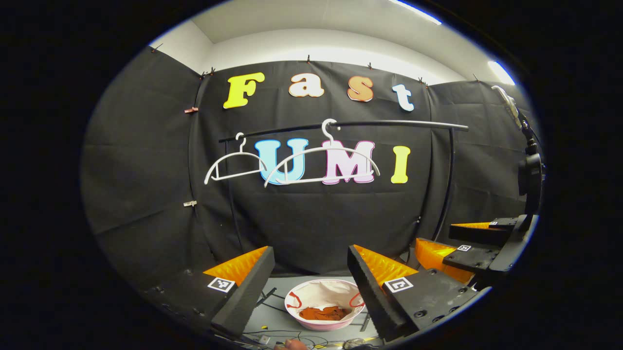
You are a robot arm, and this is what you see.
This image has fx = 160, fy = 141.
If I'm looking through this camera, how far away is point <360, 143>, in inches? Roughly 37.5 inches from the viewpoint.
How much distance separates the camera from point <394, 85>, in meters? Roughly 0.910 meters.
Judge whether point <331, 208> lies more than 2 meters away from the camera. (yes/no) no
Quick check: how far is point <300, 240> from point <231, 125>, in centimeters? The distance is about 101.7 centimeters.
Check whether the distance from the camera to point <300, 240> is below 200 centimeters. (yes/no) yes
